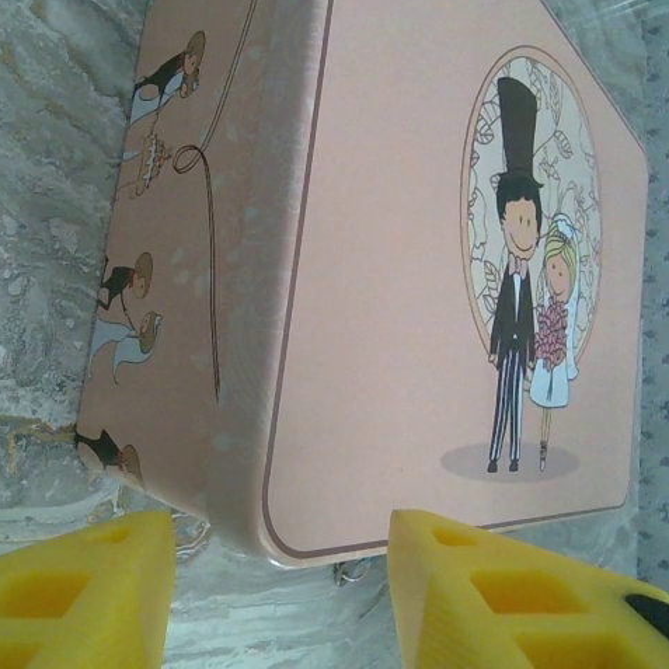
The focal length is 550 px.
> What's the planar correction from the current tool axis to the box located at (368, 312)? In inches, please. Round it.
right by 1 in; up by 1 in
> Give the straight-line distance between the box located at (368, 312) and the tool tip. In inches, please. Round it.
2 in
